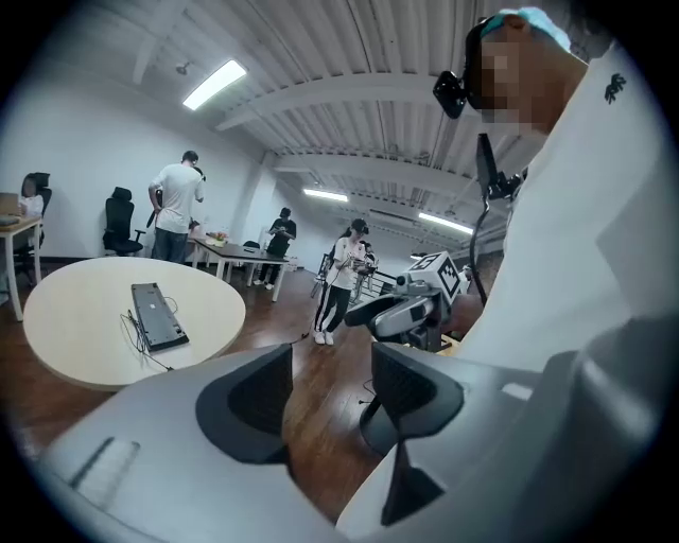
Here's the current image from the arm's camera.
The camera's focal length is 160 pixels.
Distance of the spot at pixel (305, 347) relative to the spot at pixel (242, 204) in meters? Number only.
3.28
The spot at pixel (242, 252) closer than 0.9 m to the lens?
nope
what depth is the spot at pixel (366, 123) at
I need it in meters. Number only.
1.68
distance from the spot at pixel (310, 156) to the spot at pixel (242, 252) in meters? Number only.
2.44
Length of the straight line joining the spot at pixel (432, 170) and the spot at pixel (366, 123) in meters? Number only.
1.26
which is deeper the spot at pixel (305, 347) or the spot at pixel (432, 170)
spot at pixel (432, 170)
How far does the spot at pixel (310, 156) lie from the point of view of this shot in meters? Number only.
2.87
